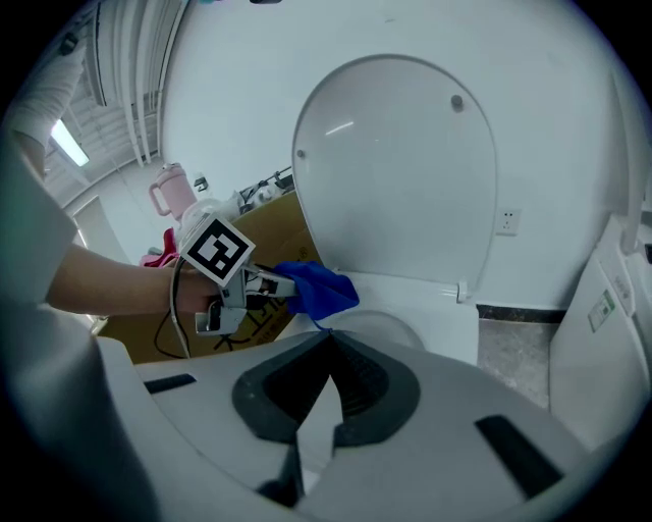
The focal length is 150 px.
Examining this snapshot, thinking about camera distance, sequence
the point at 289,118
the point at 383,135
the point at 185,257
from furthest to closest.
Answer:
the point at 289,118, the point at 383,135, the point at 185,257

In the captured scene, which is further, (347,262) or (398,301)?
(347,262)

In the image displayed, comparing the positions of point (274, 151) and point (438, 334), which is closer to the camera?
point (438, 334)

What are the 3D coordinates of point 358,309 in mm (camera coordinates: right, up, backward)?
(63, -112, -313)

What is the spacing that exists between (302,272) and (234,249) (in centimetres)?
12.4

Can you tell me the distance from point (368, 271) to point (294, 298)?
18.0 cm

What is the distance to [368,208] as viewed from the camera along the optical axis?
26.6cm

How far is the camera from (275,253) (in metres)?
0.41

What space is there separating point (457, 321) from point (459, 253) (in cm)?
11.4

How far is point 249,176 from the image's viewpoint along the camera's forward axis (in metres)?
0.82

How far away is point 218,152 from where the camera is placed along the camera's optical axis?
84.3cm

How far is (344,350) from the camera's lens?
0.08 metres

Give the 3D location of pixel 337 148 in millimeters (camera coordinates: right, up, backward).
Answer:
(16, 188, -235)

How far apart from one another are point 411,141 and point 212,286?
33.1cm

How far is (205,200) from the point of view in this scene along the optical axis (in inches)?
12.16

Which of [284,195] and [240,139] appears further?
[240,139]

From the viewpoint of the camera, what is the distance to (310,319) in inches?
12.85

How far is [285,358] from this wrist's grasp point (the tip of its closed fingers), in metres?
0.04

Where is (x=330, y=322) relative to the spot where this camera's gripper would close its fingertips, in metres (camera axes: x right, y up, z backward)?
(0.012, -0.092, -0.215)

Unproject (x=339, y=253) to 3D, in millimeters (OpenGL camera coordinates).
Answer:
(27, 8, -368)

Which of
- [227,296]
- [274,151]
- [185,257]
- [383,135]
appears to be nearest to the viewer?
[185,257]

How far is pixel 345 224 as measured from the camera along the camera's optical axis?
0.31 metres

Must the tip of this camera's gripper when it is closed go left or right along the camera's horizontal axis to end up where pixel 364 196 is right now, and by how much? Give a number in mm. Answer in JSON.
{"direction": "right", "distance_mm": 70}

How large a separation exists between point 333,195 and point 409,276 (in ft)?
0.74

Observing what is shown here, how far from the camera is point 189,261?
5.19 inches

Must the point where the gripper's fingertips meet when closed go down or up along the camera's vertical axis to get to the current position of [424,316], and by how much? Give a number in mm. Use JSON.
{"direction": "down", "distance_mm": 53}

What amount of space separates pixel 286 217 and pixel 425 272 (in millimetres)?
380
